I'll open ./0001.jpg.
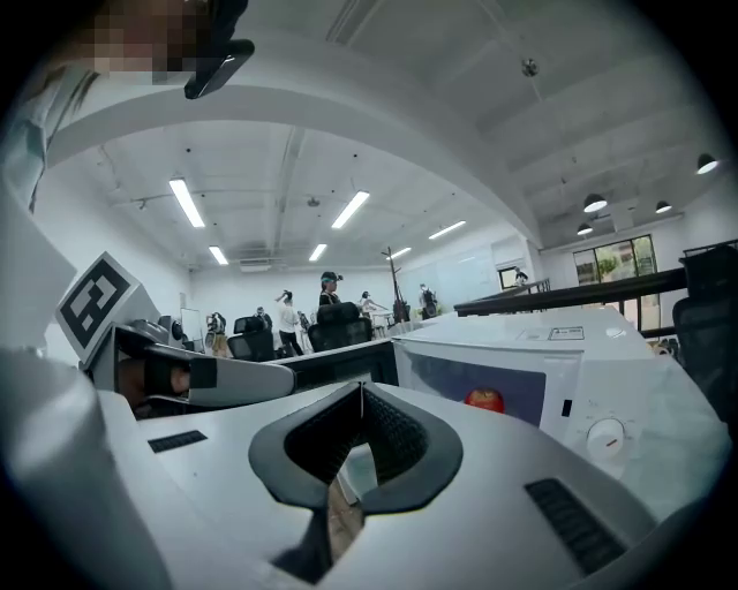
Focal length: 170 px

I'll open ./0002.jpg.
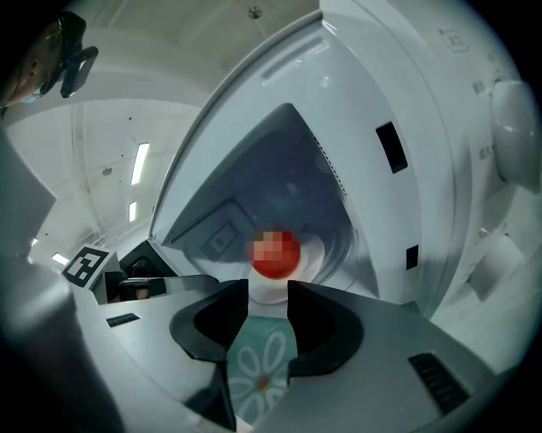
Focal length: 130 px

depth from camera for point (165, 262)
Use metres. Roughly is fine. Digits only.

0.2

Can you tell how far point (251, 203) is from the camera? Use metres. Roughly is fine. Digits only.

0.4

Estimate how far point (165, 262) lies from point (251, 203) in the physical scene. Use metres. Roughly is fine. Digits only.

0.3

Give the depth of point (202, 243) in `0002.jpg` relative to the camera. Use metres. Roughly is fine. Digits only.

0.3

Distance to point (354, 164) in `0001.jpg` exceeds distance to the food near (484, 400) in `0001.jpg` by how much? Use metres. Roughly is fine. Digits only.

2.3

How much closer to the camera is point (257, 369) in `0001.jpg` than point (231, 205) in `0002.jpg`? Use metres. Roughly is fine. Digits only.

0.3

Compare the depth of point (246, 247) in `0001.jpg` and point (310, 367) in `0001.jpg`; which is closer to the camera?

point (310, 367) in `0001.jpg`

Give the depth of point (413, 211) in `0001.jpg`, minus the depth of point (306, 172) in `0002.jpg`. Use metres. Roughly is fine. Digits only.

3.9

